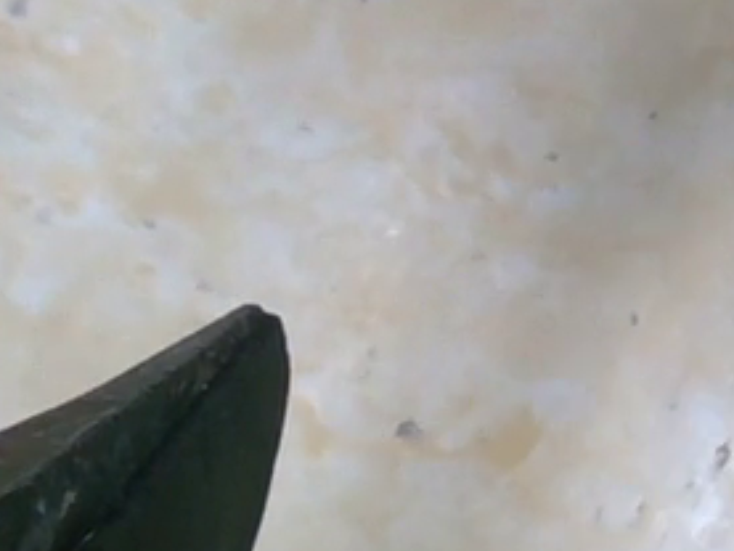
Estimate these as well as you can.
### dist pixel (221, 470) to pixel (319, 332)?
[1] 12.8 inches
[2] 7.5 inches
[2] 7.5 inches

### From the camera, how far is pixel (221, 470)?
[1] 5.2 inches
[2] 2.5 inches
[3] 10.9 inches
[1] 5.2 inches

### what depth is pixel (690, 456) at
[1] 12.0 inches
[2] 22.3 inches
[1] 12.0 inches

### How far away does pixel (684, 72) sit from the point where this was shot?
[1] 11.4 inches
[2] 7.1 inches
[1] 11.4 inches

